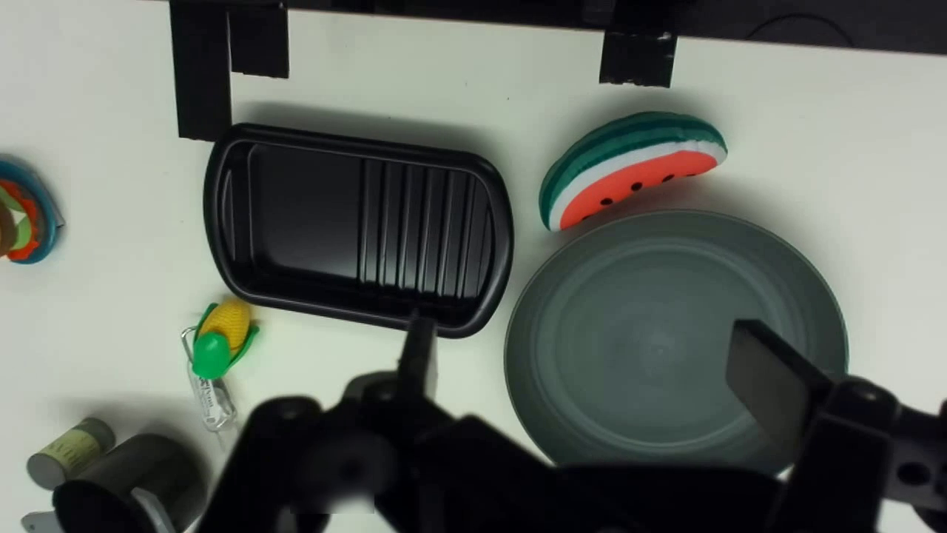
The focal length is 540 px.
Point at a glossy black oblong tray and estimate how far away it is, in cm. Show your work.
Pixel: (326, 222)
Opposite edges: (203, 211), (513, 252)
Apparent size = √((513 − 203)² + (252 − 211)²) = 313 px
Real size ≈ 25.8 cm
Depth = focal length × real size / apparent size = 540 × 25.8 / 313 = 44.5 cm
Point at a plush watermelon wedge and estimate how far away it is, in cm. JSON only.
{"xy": [633, 171], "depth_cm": 36.2}
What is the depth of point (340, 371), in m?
0.511
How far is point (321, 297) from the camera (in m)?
0.469
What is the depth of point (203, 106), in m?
0.448
